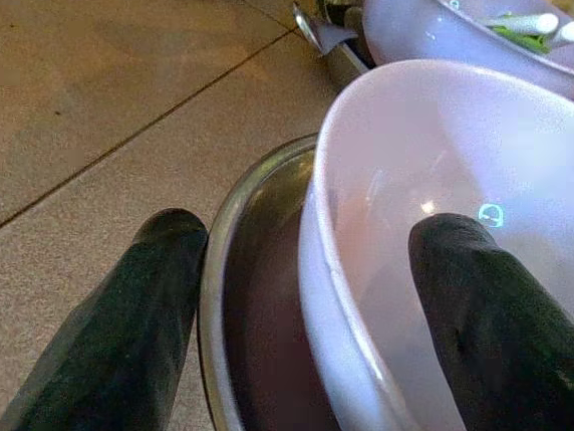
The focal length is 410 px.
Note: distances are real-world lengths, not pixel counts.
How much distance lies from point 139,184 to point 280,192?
0.05m

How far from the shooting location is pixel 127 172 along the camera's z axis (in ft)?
0.48

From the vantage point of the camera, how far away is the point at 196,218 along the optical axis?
3.83 inches

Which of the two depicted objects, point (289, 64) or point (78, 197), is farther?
point (289, 64)

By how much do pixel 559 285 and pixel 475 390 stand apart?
9.5 centimetres

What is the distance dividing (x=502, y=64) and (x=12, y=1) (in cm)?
21.8

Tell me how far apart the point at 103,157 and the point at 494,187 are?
147 millimetres

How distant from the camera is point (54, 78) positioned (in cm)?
15.9

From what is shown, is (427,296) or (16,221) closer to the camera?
(427,296)

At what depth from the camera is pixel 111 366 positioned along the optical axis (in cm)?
5.6

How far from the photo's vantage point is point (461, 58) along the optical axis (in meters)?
0.17

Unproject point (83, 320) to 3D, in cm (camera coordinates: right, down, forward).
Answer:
(-3.2, 1.6, 6.2)

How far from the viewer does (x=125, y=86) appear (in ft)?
0.56

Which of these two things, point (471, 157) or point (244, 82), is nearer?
point (471, 157)

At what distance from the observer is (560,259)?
14.5cm

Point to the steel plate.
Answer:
(246, 305)

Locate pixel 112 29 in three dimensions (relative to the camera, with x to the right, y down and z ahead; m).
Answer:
(-0.084, -0.090, 0.191)

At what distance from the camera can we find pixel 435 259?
89 mm
